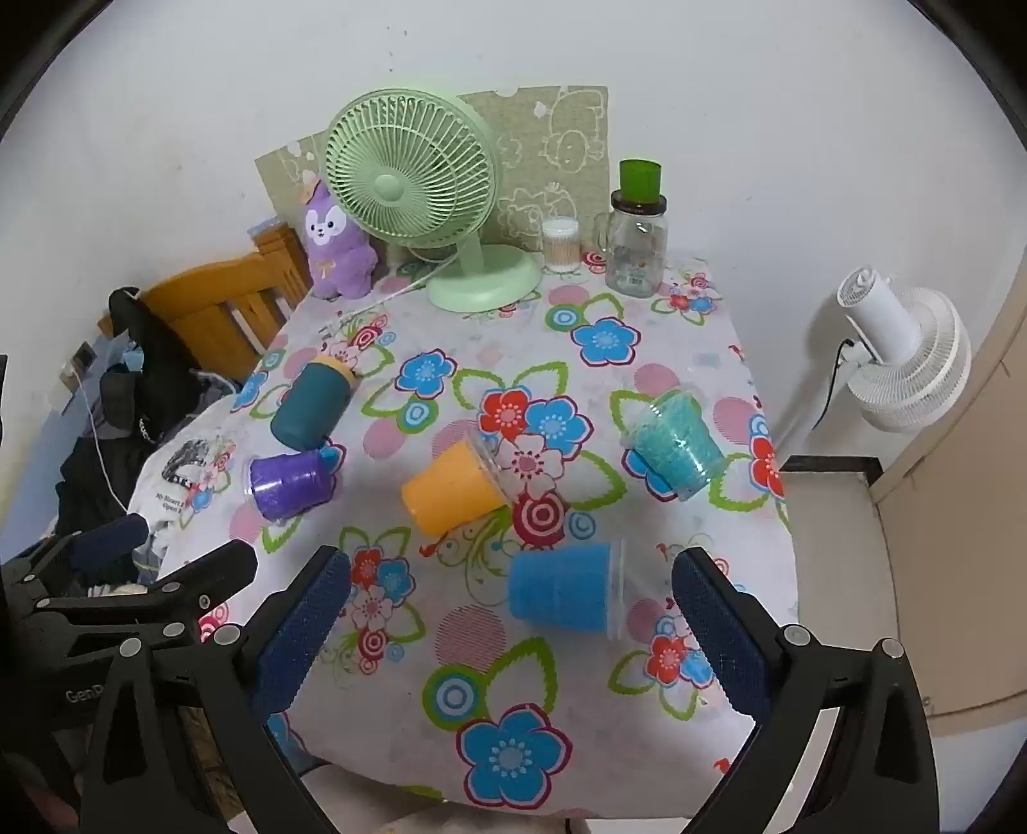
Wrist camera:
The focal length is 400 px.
Q: If each object's y is its pixel distance from the top edge of the image, which is farther from zero, the purple plush toy or the orange plastic cup located at [457, 487]?
Options: the purple plush toy | the orange plastic cup
A: the orange plastic cup
Q: Imagine looking back at the camera from the far side of the scene. Would the green lid be on your right or left compared to the purple plush toy?
Options: right | left
A: left
Q: With y measured downward from the top of the image, whose center has the lower y number, the blue cup located at [572, 586] or the green lid?
Options: the blue cup | the green lid
A: the green lid
Q: With col = 1 - int(2 * x / width), which index would the purple plush toy get, column 1 or column 0?
Options: column 0 | column 1
A: column 1
Q: If a cloth is pulled across the picture starting from the right edge, which gets covered first: the orange plastic cup located at [457, 487] or the green lid?
Options: the orange plastic cup | the green lid
A: the green lid
Q: Adding atmospheric haze in post, where far objects fade toward gray, which of the purple plush toy or the orange plastic cup located at [457, 487] would fade more toward gray?
Options: the orange plastic cup | the purple plush toy
A: the purple plush toy
